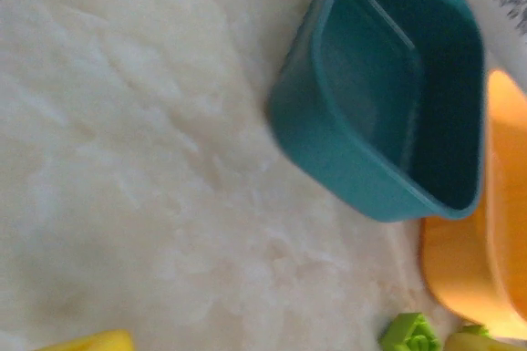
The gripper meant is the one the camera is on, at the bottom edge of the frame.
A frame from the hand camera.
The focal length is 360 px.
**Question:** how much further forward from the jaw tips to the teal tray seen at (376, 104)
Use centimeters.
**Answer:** 26.0

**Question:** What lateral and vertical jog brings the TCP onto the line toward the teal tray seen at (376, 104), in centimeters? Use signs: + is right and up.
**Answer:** [7.7, 2.4]

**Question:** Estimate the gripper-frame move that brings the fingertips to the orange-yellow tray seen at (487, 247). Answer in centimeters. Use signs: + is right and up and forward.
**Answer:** [13.7, -5.3, 14.3]

